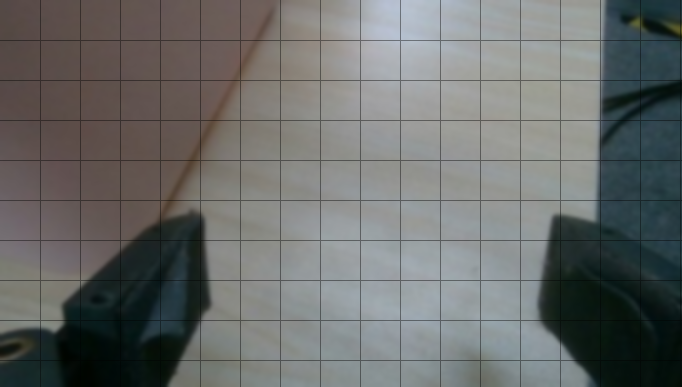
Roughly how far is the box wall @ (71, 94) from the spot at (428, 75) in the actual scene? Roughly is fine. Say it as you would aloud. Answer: Twelve centimetres.
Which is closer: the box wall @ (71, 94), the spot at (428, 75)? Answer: The box wall @ (71, 94).
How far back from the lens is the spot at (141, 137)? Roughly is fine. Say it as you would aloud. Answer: Twelve centimetres.
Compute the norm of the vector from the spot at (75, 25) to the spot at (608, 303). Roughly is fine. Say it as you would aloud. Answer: Eleven centimetres.
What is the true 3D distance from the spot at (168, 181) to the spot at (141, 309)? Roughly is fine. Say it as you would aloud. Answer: Eight centimetres.
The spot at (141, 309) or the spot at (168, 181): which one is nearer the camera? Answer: The spot at (141, 309).
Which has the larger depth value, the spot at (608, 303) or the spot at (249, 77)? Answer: The spot at (249, 77).
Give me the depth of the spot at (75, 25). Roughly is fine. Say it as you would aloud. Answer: Nine centimetres.
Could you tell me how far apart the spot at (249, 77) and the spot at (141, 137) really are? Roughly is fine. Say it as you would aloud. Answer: Six centimetres.
